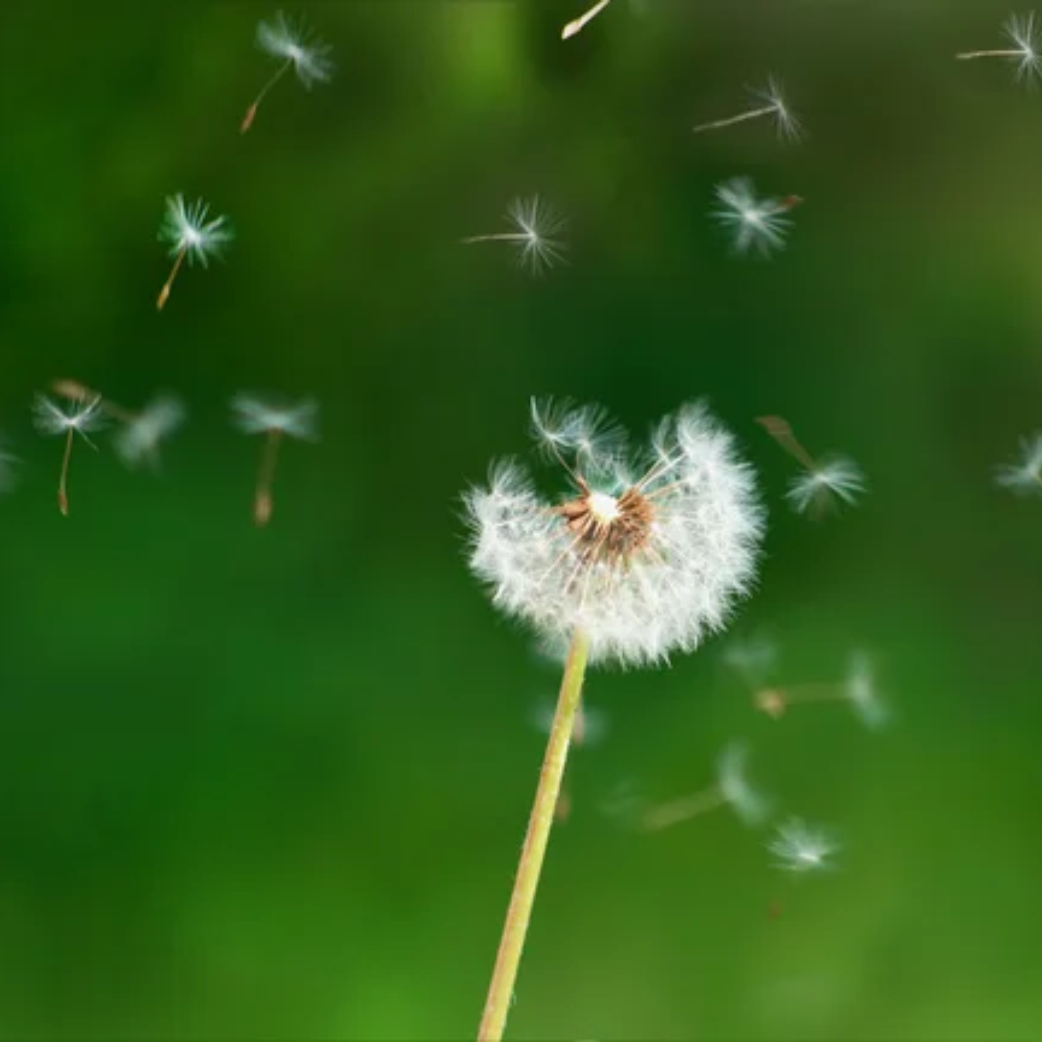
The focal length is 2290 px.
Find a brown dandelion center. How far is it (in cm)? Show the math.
Pixel: (609, 524)
Edges: (565, 522), (652, 524)
Apparent size = √((652 − 565)² + (524 − 522)²) = 87 px
True size ≈ 1.2 cm
Distance = focal length × true size / apparent size = 2290 × 1.2 / 87 = 31.6 cm
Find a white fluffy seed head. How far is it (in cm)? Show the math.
Pixel: (621, 534)
Edges: (471, 546), (763, 524)
Apparent size = √((763 − 471)² + (546 − 524)²) = 293 px
True size ≈ 4.1 cm
Distance = focal length × true size / apparent size = 2290 × 4.1 / 293 = 32.0 cm
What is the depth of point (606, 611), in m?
0.309
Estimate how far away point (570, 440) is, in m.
0.339
